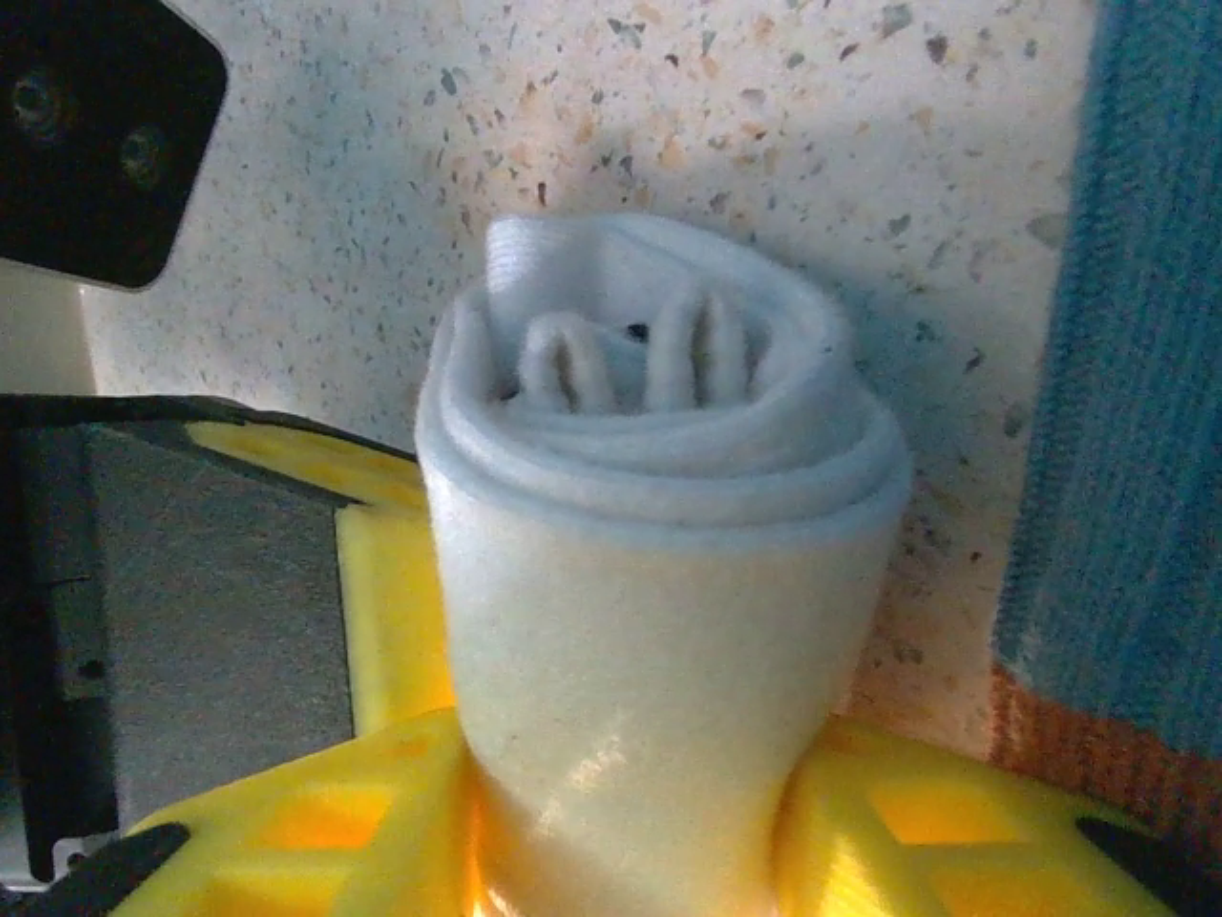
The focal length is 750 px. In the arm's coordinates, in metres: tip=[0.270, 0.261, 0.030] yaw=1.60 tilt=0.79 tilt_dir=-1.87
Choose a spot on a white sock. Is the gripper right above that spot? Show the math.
White sock: pixel (650, 574)
Going straight down, the gripper lands at: (624, 744)
Offset right in the picture ≈ 0.019 m
Offset up in the picture ≈ 0.031 m
Picture right, in the arm's axes = (cos(yaw), sin(yaw)) = (cos(1.60), sin(1.60)) = (-0.029, 1.000)
Picture up, in the arm's axes = (-sin(yaw), cos(yaw)) = (-1.000, -0.029)
Move = offset right × picture right + offset up × picture up = 0.019 × (-0.029, 1.000) + 0.031 × (-1.000, -0.029) = (-0.032, 0.018) m
Target = tip + move = (0.270, 0.261) + (-0.032, 0.018) = (0.238, 0.279) m
Distance to move = √((-0.032)² + 0.018²) = 0.037 m
Lined up (within 0.02 m)? 0.037 ≥ 0.02, so no
